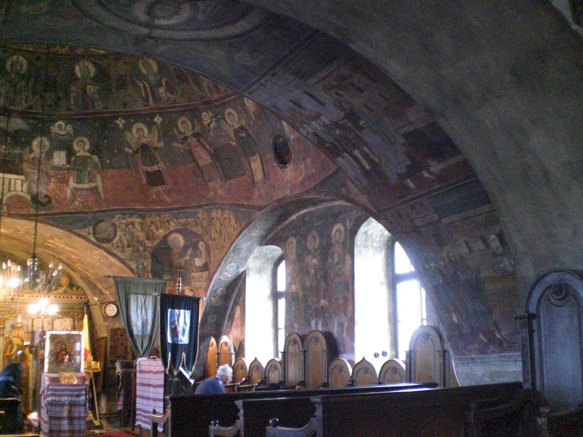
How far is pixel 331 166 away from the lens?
11.6m

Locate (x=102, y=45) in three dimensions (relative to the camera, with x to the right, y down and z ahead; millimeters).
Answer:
(-2441, -2234, 8148)

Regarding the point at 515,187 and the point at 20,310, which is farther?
the point at 20,310

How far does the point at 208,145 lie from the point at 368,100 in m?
6.40

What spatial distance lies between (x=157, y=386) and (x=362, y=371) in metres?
5.10

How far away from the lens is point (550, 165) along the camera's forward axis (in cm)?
682

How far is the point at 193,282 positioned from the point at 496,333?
344 inches

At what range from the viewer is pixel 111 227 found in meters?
15.8

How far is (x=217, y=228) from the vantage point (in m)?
15.3

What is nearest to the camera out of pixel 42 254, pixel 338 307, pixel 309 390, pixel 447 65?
pixel 447 65

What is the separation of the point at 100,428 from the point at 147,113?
8365 mm

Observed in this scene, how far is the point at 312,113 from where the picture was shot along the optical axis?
942cm

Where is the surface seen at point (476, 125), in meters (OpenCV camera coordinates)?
(2.16, -1.09, 7.38)

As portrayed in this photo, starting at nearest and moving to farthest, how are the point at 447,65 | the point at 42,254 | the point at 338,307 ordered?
the point at 447,65
the point at 338,307
the point at 42,254

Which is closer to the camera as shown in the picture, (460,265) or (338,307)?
(460,265)

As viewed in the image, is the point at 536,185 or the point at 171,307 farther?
the point at 171,307

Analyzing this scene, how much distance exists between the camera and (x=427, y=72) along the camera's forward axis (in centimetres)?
725

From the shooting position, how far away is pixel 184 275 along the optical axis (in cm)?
1588

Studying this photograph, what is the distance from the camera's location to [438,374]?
34.1 feet

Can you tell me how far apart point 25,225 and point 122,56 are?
5109 millimetres

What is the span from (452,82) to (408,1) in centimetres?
123

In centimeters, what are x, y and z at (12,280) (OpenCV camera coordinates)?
(-619, 138, 1402)

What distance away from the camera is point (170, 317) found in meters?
13.4
